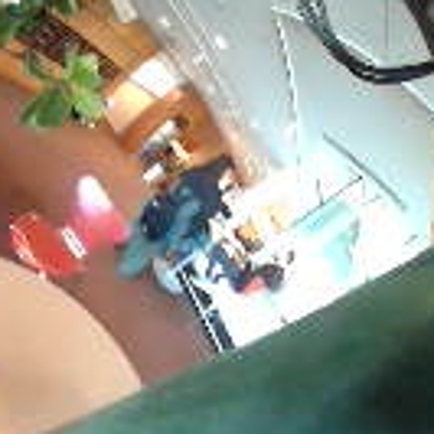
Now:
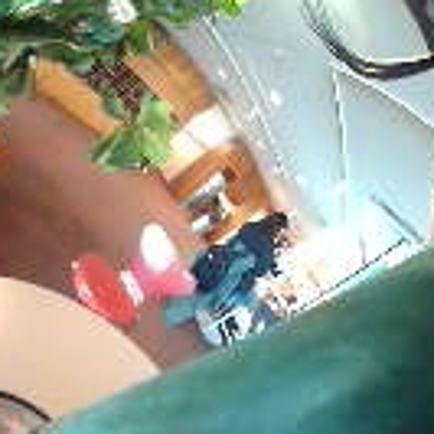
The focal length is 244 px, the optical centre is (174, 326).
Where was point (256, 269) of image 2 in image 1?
[204, 212]
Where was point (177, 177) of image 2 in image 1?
[127, 128]
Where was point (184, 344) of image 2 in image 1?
[141, 294]
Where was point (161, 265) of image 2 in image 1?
[100, 216]
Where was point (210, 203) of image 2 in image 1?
[163, 152]
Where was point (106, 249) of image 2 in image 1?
[46, 207]
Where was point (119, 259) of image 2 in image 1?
[58, 215]
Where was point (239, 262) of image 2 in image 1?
[187, 207]
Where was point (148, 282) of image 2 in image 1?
[89, 234]
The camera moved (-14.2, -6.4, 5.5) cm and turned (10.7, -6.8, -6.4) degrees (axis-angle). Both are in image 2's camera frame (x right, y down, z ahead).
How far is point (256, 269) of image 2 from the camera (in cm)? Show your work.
Match in image 1: (204, 212)
Lens distortion: too large to triangulate
Depth by eye ≈ 225.1 cm
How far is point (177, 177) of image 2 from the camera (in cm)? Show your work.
Match in image 1: (127, 128)
Lens distortion: too large to triangulate
Depth by eye ≈ 618.5 cm
